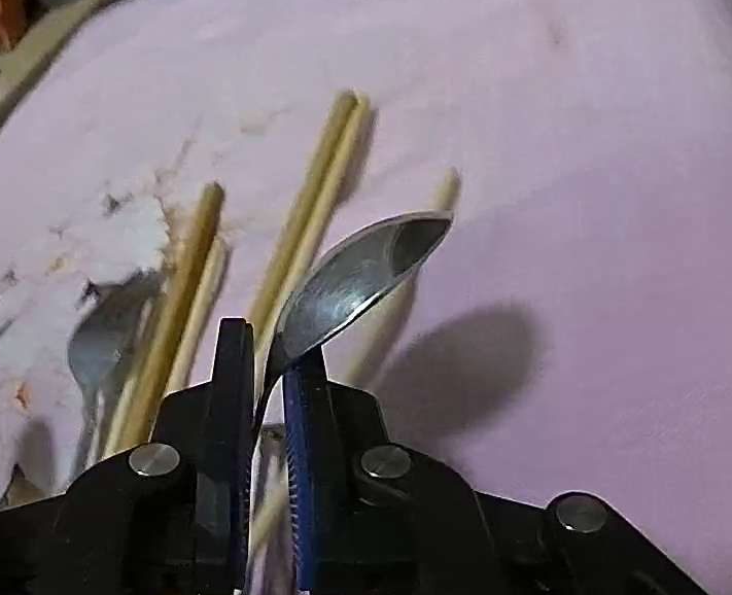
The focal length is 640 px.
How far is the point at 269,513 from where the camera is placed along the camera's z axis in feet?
0.480

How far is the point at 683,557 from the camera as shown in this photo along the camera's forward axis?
10.4 centimetres

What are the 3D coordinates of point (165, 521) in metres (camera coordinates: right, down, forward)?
(-0.024, 0.030, 0.076)

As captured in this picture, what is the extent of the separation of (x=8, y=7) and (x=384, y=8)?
0.590m

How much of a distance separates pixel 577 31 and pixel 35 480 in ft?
0.815

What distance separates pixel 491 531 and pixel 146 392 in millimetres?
142

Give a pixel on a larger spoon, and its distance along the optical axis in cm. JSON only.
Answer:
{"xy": [367, 272], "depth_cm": 10.8}

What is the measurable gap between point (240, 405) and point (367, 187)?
13.2 cm

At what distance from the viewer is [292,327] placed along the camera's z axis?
110 millimetres

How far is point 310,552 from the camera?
0.073 m

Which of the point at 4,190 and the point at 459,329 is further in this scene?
the point at 4,190

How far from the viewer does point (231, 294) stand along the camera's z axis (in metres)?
0.211

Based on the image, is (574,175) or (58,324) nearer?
(574,175)

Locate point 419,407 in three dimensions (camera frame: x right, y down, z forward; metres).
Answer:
(0.013, 0.027, 0.151)

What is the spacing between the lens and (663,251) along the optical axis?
0.144 m

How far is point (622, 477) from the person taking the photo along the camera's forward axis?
119 mm

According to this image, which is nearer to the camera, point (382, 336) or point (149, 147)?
point (382, 336)

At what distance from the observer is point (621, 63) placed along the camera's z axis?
0.191 meters
